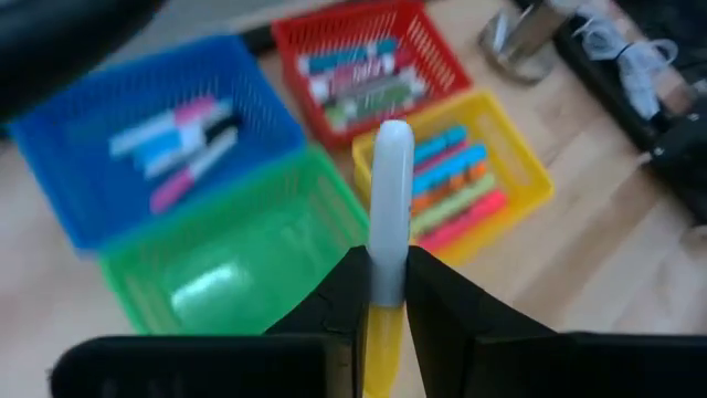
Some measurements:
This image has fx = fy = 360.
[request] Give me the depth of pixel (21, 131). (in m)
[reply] 0.210
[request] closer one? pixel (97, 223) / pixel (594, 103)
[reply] pixel (97, 223)
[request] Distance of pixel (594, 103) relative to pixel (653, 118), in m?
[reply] 0.072
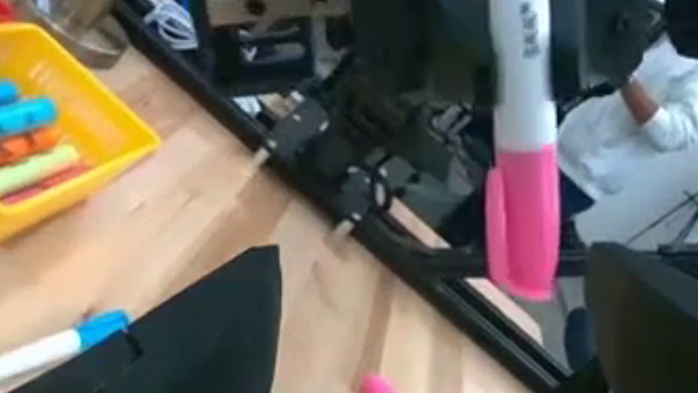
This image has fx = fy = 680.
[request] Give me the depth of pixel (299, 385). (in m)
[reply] 0.454
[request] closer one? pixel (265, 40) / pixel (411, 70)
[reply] pixel (411, 70)
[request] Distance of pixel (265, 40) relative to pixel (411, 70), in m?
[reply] 0.057
